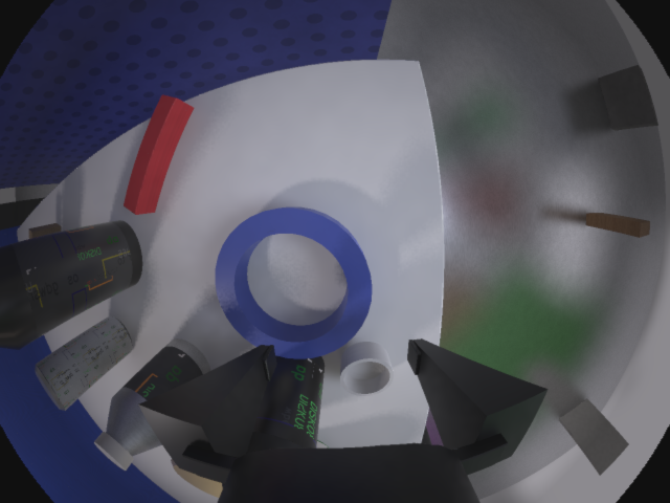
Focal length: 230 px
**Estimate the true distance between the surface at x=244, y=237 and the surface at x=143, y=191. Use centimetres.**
~9.9 cm

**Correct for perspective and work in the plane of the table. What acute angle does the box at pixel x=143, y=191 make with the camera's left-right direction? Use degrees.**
~63 deg

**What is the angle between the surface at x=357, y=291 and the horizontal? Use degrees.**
~0 deg

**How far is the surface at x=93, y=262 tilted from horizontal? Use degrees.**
~90 deg

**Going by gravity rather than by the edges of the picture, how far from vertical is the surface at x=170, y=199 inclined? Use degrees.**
~90 deg

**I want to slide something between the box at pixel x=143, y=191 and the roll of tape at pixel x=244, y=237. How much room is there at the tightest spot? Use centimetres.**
~8.6 cm

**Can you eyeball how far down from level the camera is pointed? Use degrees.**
~78 deg

